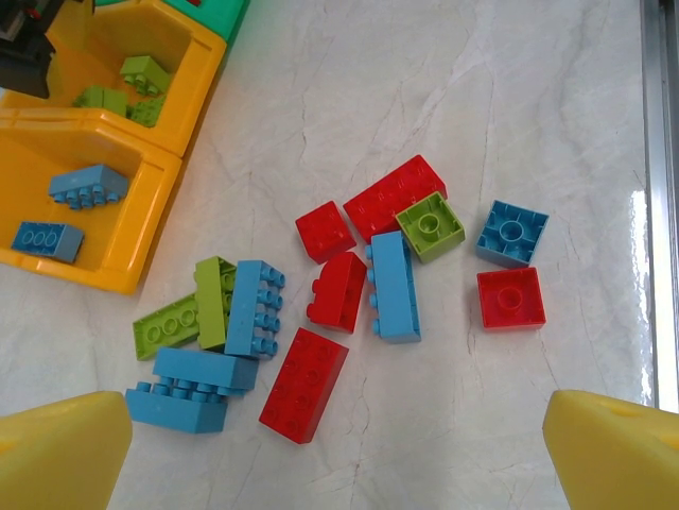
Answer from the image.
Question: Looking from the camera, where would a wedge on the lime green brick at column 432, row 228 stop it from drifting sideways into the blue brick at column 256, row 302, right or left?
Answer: left

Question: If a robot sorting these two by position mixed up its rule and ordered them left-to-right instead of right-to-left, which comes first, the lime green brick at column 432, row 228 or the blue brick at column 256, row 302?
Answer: the blue brick

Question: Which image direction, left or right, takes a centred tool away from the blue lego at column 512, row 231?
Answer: left

